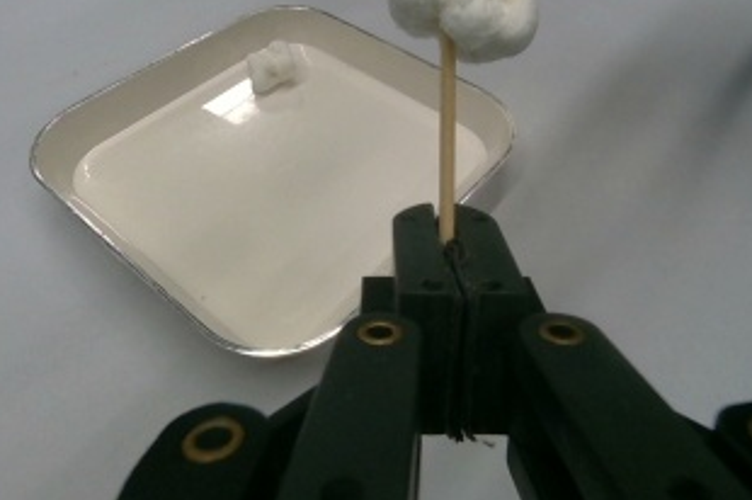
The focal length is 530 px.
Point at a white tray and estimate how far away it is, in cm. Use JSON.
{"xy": [241, 190], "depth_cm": 21.1}
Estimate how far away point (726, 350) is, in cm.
17.7
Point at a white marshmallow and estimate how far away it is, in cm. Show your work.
Pixel: (270, 64)
Edges: (251, 76), (292, 56)
Apparent span = sqrt((292 - 251)^2 + (76 - 56)^2) = 46 px
Actual span ≈ 2.1 cm
Depth = focal length * actual span / apparent span = 530 * 2.1 / 46 = 24.2 cm
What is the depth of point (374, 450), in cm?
5.3
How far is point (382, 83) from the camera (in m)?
0.255
